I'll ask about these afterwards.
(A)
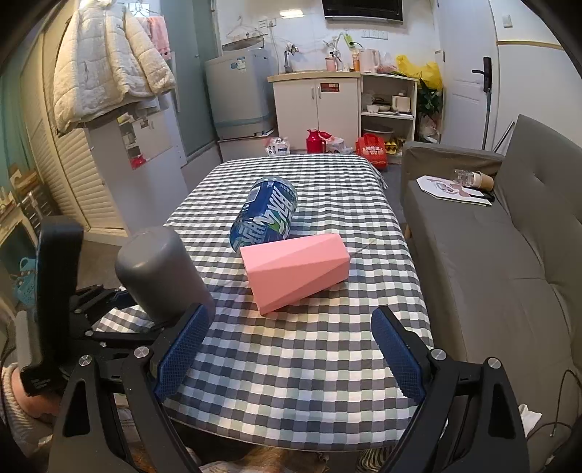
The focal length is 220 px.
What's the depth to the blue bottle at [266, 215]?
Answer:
232 millimeters.
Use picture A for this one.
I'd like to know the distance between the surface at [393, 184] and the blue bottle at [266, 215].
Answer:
1478 millimeters.
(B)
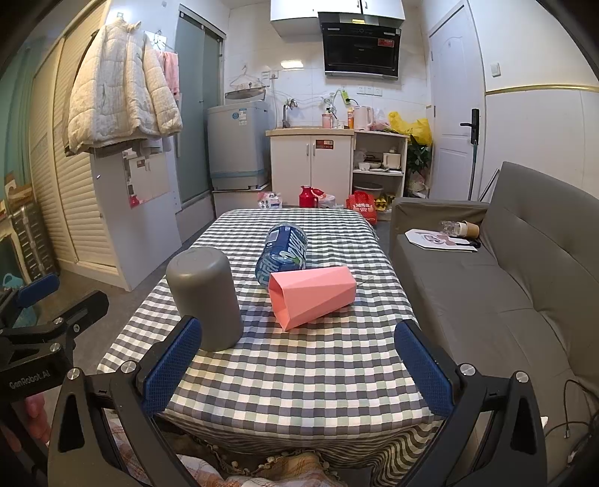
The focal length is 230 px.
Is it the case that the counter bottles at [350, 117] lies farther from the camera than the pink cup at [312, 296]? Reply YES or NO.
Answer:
YES.
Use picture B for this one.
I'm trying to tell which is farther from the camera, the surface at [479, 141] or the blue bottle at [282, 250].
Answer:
The surface at [479, 141].
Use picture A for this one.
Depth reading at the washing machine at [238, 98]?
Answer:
1565 millimeters.
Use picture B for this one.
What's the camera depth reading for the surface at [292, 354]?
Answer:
230 millimeters.
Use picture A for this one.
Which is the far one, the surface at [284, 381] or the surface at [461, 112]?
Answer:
The surface at [461, 112].
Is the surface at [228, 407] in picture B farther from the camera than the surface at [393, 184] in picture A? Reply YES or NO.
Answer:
NO.
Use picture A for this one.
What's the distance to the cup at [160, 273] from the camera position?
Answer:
149 millimeters.
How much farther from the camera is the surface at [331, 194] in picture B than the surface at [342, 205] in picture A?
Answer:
1619 millimeters.
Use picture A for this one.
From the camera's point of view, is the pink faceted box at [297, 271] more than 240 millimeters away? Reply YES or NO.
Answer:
NO.
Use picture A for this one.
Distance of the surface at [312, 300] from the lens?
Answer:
221 millimeters.
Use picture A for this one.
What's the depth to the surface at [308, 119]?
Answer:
1671 millimeters.
